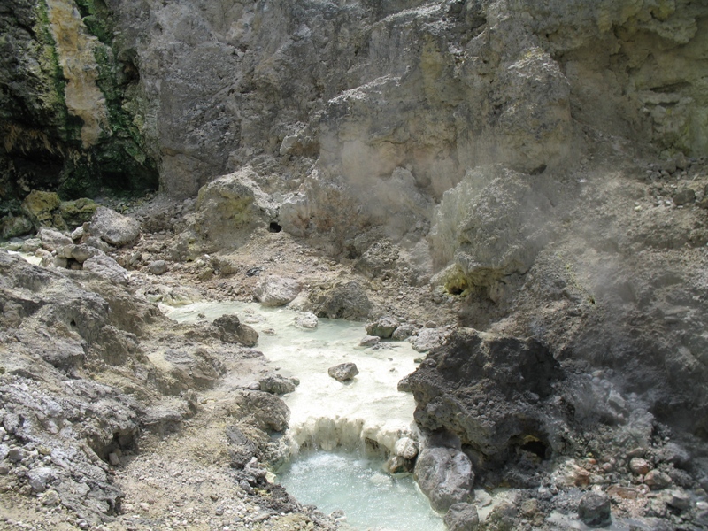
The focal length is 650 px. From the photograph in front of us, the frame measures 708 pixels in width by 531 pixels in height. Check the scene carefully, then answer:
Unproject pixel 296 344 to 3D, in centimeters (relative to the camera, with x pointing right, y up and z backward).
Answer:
(-78, -107, -882)

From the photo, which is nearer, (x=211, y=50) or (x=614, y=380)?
(x=614, y=380)

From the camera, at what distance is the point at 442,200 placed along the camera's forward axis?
1023 centimetres

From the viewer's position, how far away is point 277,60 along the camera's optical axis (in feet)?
48.1

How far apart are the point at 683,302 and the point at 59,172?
15.2 meters

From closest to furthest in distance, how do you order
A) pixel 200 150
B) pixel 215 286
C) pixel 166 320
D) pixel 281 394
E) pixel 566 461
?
pixel 566 461 → pixel 281 394 → pixel 166 320 → pixel 215 286 → pixel 200 150

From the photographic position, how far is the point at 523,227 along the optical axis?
8453 millimetres

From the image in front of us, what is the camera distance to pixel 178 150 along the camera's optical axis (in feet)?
50.5

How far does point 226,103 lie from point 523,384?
1156cm

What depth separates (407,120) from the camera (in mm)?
11289

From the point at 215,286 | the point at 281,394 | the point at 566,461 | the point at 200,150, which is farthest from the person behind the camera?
the point at 200,150

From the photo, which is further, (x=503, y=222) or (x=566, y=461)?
(x=503, y=222)

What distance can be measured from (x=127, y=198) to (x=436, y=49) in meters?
9.24

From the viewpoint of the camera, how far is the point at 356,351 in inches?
332

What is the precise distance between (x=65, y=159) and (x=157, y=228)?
4154 mm

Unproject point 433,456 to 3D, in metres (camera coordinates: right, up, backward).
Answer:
(0.69, -1.67, -5.73)

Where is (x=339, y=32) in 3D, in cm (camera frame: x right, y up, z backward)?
(-31, 497, -1394)

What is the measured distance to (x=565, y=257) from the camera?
8000mm

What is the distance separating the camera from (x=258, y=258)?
40.0ft

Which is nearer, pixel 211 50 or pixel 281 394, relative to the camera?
pixel 281 394

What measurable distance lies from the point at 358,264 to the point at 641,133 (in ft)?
15.6

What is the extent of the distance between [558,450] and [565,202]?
389 cm

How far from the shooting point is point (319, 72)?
1414 cm
